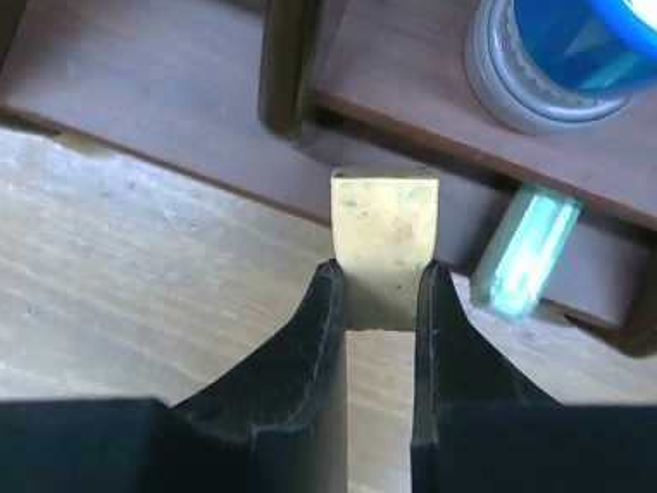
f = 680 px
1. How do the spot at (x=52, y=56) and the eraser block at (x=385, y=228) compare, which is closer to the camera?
the eraser block at (x=385, y=228)
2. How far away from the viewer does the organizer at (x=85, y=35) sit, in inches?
6.7 in
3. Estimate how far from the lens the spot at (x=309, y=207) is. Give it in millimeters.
172 mm
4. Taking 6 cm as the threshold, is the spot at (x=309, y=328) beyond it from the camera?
yes
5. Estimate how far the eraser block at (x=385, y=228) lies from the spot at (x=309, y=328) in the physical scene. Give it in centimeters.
3.5 cm
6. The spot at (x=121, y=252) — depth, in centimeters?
21.7 cm
